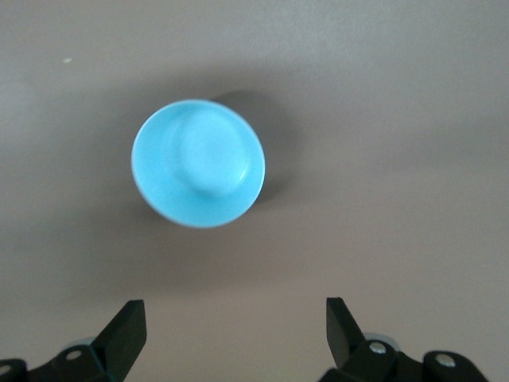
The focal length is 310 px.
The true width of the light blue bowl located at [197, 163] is 12.2 cm.
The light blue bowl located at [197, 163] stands 3.7 cm high.
